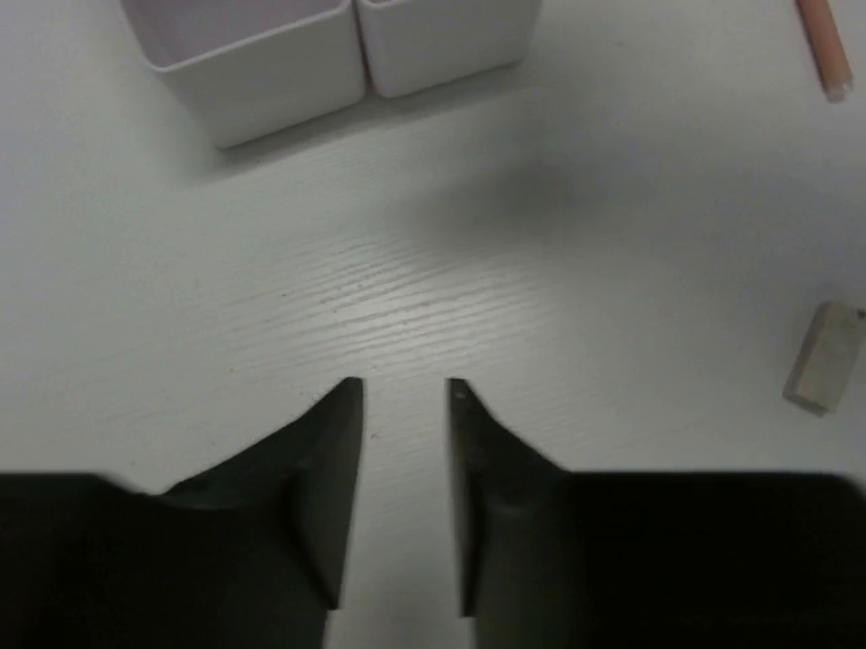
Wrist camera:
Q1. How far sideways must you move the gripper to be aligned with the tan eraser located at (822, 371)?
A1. 19.9cm to the right, roughly.

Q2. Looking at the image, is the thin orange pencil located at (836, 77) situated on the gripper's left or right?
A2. Should be right.

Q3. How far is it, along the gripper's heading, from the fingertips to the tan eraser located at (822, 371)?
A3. The tan eraser located at (822, 371) is 6.6cm ahead.

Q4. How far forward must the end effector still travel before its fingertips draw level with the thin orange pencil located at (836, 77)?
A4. Roughly 20.7cm ahead of the tips.

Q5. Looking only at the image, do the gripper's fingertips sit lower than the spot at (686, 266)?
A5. Yes.

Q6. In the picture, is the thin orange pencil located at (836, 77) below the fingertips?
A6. No.

